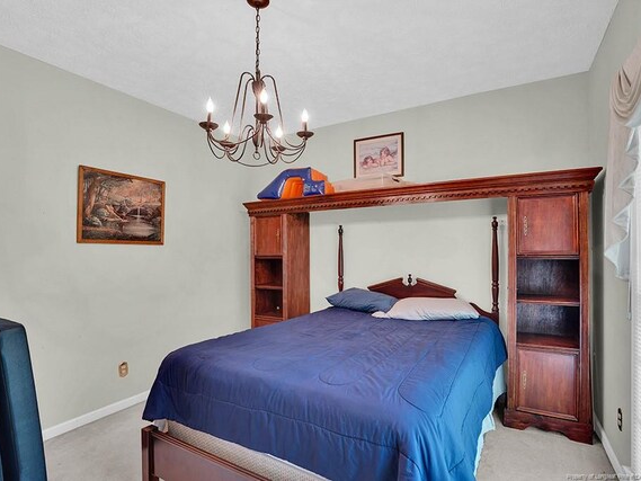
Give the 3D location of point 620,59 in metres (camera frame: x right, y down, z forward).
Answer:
(1.68, -1.02, 2.00)

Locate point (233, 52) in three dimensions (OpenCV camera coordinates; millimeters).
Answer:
(-598, -1298, 2513)

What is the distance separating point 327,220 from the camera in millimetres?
3927

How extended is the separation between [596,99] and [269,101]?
254 cm

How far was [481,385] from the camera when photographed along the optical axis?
1.95 metres

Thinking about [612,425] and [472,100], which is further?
[472,100]

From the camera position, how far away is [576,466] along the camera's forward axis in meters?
2.13

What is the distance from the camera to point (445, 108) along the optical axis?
3.32m

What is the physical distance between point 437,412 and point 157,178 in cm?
305

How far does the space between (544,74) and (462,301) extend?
1.93 meters

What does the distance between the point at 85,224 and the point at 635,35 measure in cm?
366

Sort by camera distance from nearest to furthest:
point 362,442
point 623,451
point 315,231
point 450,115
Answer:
1. point 362,442
2. point 623,451
3. point 450,115
4. point 315,231

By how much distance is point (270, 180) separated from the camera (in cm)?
434

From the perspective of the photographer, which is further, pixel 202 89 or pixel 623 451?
pixel 202 89

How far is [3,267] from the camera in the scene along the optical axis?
96.1 inches

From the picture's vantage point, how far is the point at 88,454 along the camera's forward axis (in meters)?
2.41

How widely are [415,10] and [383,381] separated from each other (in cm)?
203

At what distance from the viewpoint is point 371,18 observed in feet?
7.08

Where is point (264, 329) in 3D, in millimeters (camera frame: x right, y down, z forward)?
(-395, 627, 2558)

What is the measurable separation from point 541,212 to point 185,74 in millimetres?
2845

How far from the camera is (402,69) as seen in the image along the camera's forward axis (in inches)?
109

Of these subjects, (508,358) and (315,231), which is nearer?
(508,358)

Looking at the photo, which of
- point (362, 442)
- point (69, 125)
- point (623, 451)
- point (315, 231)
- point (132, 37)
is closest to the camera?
point (362, 442)
